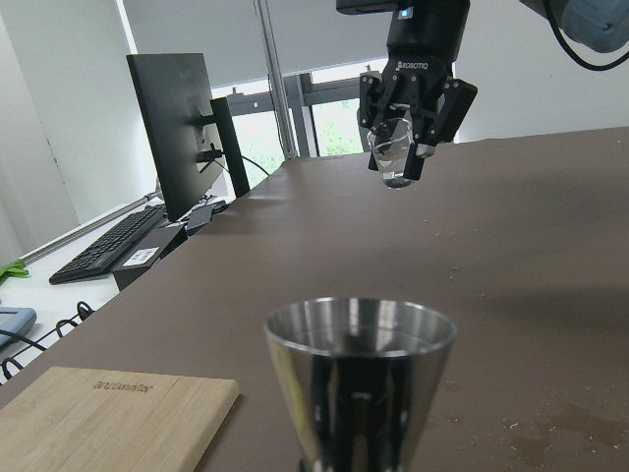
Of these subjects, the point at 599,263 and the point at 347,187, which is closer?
the point at 599,263

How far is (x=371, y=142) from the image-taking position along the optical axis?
52.8cm

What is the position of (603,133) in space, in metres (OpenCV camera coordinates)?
(0.703, -0.257, 1.109)

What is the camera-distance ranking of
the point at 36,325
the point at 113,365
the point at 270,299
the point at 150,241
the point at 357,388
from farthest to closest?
the point at 150,241 → the point at 36,325 → the point at 270,299 → the point at 113,365 → the point at 357,388

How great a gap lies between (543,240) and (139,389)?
1.816ft

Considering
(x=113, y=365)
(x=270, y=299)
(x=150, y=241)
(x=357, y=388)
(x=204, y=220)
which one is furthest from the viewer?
(x=204, y=220)

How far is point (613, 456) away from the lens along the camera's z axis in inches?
12.68

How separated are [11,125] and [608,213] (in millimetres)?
2404

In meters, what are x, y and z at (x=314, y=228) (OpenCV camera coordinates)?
(0.000, -0.018, 0.841)

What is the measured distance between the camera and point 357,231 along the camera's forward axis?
0.795 m

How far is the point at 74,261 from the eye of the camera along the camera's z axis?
1140mm

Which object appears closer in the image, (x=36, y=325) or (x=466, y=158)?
(x=36, y=325)

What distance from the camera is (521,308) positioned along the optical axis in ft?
1.663

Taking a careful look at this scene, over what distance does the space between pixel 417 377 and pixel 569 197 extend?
2.596 feet

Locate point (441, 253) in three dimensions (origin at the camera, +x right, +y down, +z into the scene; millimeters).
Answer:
(184, 21, 664)

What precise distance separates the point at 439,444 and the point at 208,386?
21.9 cm

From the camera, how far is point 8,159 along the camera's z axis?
7.195 feet

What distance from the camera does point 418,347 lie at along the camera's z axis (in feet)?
0.420

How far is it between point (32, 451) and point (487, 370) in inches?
16.35

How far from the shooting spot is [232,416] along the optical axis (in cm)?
42.6

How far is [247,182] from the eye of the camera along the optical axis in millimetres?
1185

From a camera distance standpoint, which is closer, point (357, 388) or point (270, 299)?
point (357, 388)

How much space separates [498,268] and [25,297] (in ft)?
3.252
